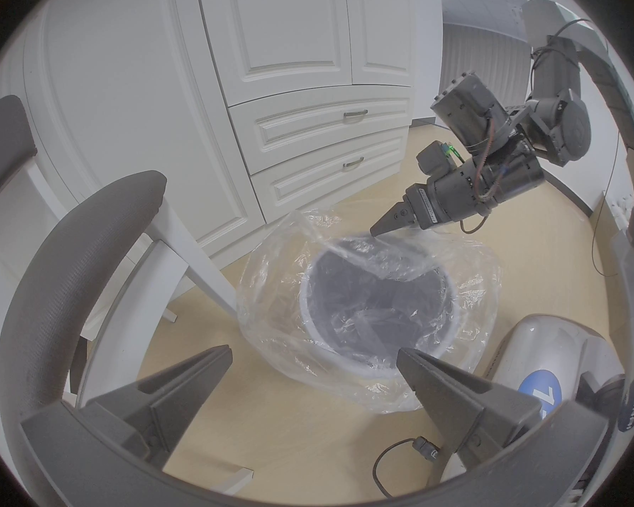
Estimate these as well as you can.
depth order pixel (368, 100) vs pixel (253, 149) - farther ... pixel (368, 100)
depth order pixel (357, 411) vs pixel (292, 113) - farther ... pixel (292, 113)
depth order pixel (160, 257) vs pixel (168, 142) - farther ... pixel (168, 142)
